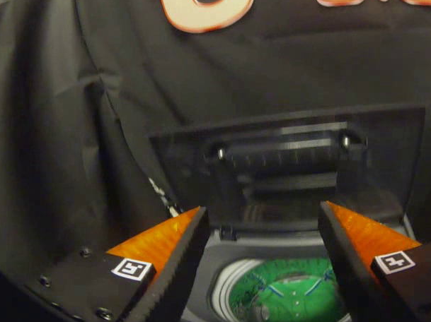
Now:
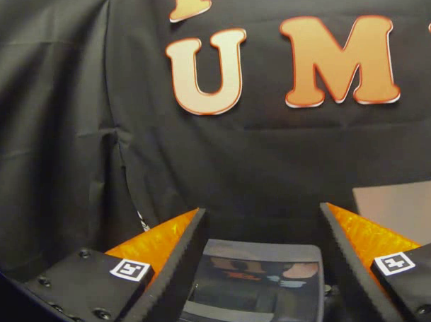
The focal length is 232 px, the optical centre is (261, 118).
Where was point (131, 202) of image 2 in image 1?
[136, 164]
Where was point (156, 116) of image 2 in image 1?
[146, 50]
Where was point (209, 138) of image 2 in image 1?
[218, 60]
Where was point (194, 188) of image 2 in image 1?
[207, 126]
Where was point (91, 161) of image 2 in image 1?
[77, 122]
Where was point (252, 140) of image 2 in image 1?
[278, 57]
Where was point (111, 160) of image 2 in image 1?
[101, 116]
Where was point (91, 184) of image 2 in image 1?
[83, 152]
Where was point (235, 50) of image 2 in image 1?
out of view
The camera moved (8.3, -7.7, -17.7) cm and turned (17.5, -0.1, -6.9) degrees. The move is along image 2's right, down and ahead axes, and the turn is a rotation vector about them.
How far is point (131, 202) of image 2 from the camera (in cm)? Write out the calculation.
Match in image 1: (136, 164)
Lens distortion: too large to triangulate
Depth by eye ≈ 81.9 cm
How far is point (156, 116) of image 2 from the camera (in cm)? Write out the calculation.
Match in image 1: (146, 50)
Lens distortion: too large to triangulate
Depth by eye ≈ 87.5 cm
